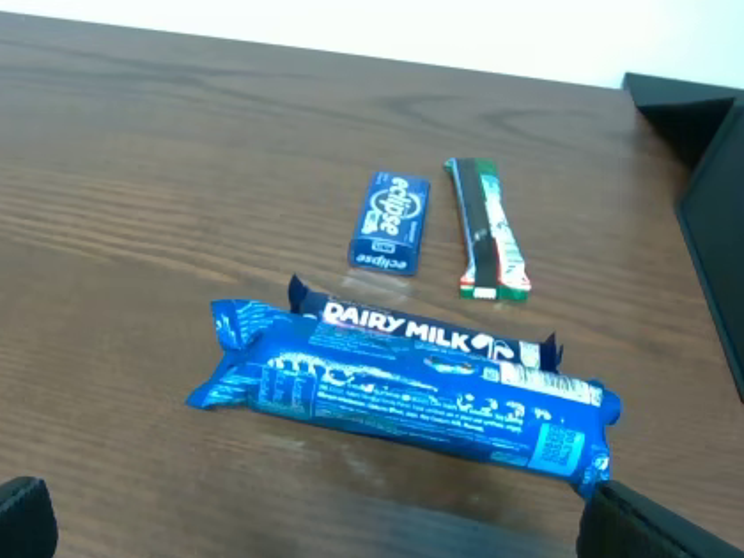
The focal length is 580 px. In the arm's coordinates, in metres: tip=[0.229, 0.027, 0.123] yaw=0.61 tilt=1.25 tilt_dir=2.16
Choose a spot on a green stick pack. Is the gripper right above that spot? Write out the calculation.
Green stick pack: pixel (486, 227)
Where the gripper would land: below the picture
Gap right in the picture ≈ 0.111 m
Gap up in the picture ≈ 0.239 m
Picture right, in the arm's axes = (cos(yaw), sin(yaw)) = (cos(0.61), sin(0.61)) = (0.820, 0.573)
Picture up, in the arm's axes = (-sin(yaw), cos(yaw)) = (-0.573, 0.820)
Move = gap right * picture right + gap up * picture up = 0.111 * (0.820, 0.573) + 0.239 * (-0.573, 0.820) = (-0.046, 0.260) m
Goal = tip + move = (0.229, 0.027) + (-0.046, 0.260) = (0.183, 0.287) m
Distance to move = sqrt((-0.046)^2 + 0.260^2) = 0.264 m
Lined up (within 0.02 m)? 0.264 >= 0.02, so no
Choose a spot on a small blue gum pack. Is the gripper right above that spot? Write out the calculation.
Small blue gum pack: pixel (388, 218)
Where the gripper would land: below the picture
Gap right in the picture ≈ 0.052 m
Gap up in the picture ≈ 0.240 m
Picture right, in the arm's axes = (cos(yaw), sin(yaw)) = (cos(0.61), sin(0.61)) = (0.820, 0.573)
Picture up, in the arm's axes = (-sin(yaw), cos(yaw)) = (-0.573, 0.820)
Move = gap right * picture right + gap up * picture up = 0.052 * (0.820, 0.573) + 0.240 * (-0.573, 0.820) = (-0.095, 0.227) m
Goal = tip + move = (0.229, 0.027) + (-0.095, 0.227) = (0.134, 0.254) m
Distance to move = sqrt((-0.095)^2 + 0.227^2) = 0.246 m
Lined up (within 0.02 m)? 0.246 >= 0.02, so no
